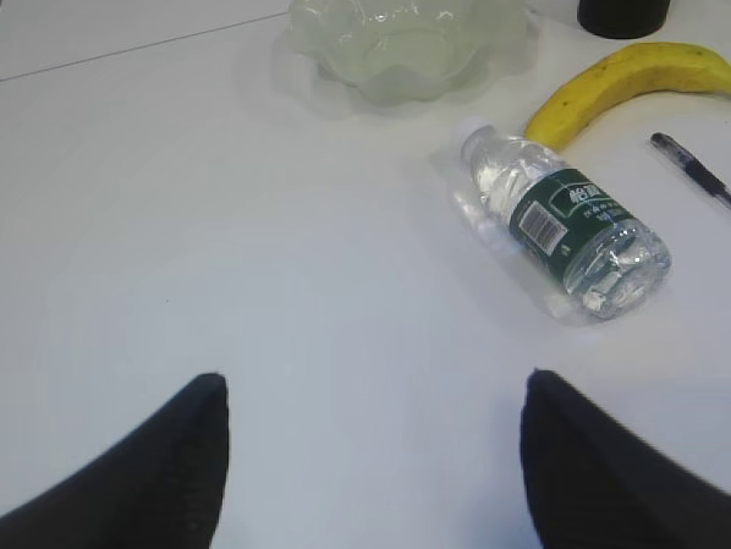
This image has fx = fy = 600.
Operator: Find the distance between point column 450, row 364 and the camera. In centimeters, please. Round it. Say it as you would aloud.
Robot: Thirty-eight centimetres.
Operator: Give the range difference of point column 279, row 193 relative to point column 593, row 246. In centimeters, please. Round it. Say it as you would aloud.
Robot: Fourteen centimetres.
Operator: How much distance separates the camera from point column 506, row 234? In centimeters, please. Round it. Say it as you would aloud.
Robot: Forty-three centimetres.
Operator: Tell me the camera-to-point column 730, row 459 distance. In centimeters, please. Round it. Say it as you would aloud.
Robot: Thirty-three centimetres.
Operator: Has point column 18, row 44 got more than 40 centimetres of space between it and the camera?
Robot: Yes.
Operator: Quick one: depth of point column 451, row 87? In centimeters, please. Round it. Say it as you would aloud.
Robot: Fifty-four centimetres.
